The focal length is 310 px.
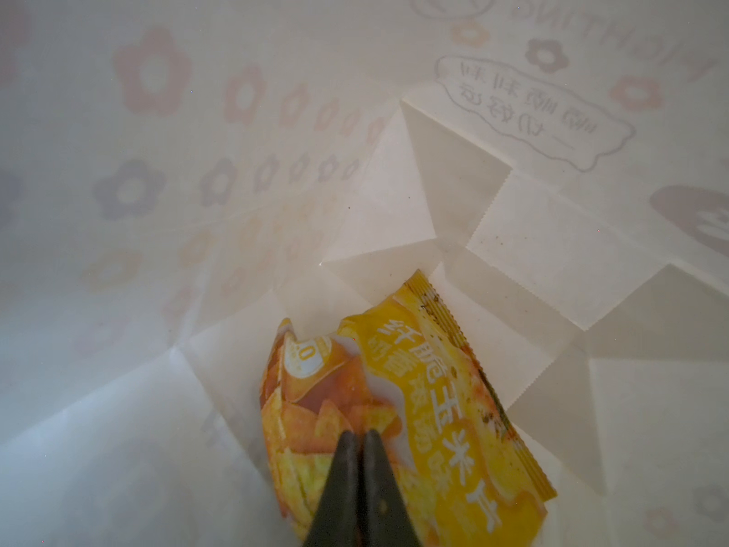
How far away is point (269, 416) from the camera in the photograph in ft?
0.329

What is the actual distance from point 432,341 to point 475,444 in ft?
0.138

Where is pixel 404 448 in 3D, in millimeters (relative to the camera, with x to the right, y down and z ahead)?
(14, 56, 107)

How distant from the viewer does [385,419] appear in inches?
4.34

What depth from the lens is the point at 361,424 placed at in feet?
0.342

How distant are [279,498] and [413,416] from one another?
2.03 inches

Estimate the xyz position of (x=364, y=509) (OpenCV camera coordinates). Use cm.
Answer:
(0.0, 5.2, 7.4)

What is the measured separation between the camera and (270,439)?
0.097 m

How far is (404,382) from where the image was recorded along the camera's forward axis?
0.405 ft

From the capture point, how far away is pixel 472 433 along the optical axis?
12.9 cm

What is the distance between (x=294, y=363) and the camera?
0.362 ft

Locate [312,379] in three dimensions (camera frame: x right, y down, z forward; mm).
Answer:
(-18, 34, 108)

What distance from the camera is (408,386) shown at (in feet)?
0.405

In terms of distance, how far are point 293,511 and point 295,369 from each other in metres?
0.038

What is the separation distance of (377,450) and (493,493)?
0.219ft

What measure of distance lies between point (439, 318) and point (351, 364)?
6.3 cm

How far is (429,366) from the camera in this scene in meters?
0.136
